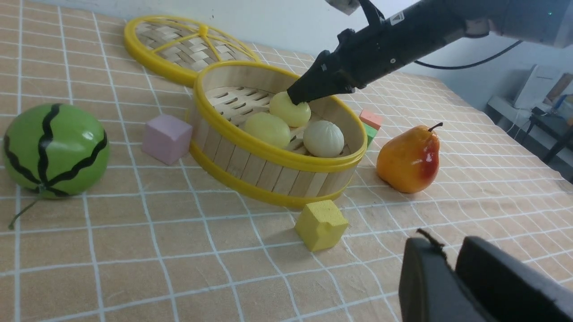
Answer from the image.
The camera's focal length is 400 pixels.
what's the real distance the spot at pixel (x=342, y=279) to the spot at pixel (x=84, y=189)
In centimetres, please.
The distance is about 24.0 centimetres.

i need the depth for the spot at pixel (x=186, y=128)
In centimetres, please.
Around 42.2 centimetres.

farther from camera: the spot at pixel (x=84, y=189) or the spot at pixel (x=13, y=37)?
That would be the spot at pixel (x=13, y=37).

